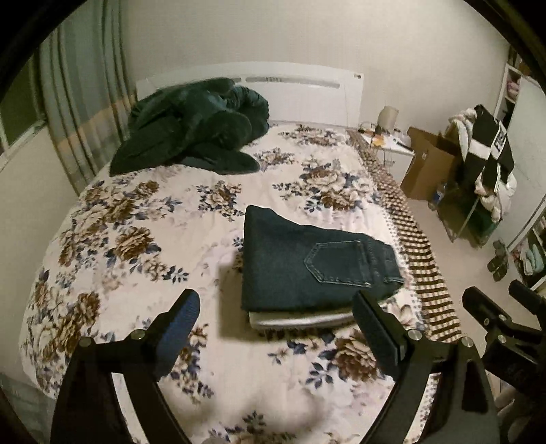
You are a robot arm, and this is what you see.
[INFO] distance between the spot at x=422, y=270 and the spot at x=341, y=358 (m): 0.435
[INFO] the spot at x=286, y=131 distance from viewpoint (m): 1.319
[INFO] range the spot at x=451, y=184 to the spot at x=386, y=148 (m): 0.855
